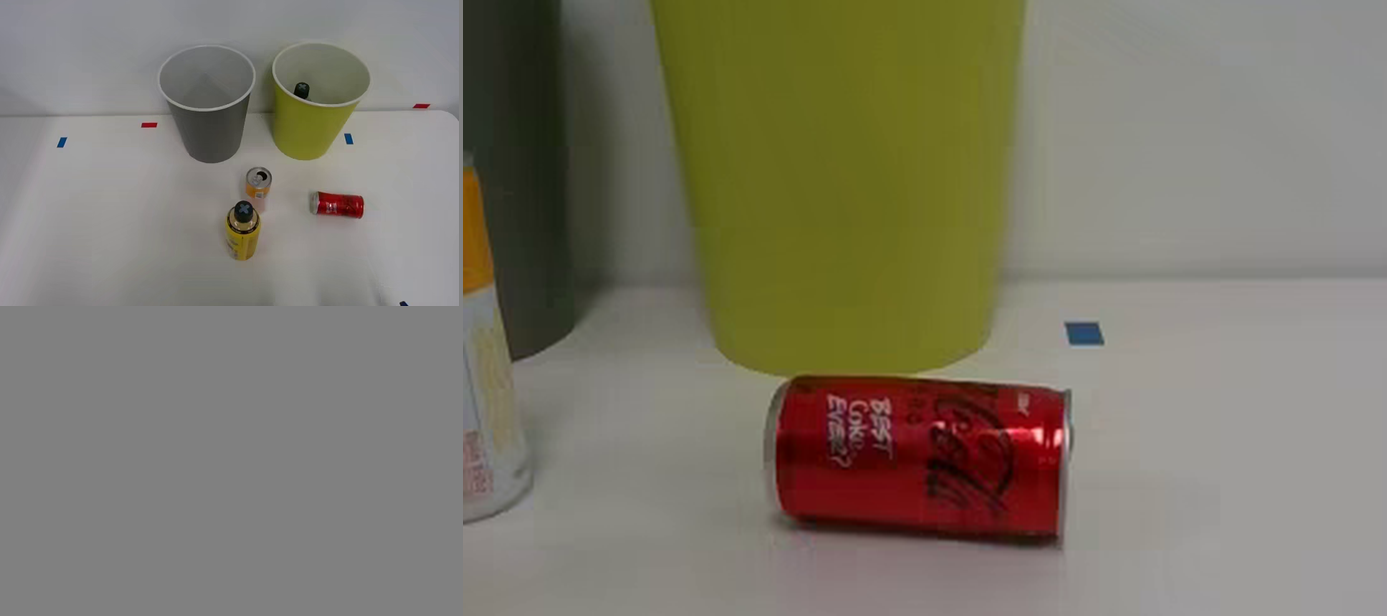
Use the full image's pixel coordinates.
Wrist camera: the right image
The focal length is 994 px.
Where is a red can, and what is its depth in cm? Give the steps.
Position in the image: (919, 458)
Edge pixels: (775, 448), (1064, 468)
Apparent span = √((1064 − 775)² + (468 − 448)²) = 290 px
Physical span ≈ 10.0 cm
Depth = focal length × physical span / apparent span = 994 × 10.0 / 290 = 34.3 cm
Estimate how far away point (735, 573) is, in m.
0.34
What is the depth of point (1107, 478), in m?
0.40
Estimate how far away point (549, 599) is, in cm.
33.1
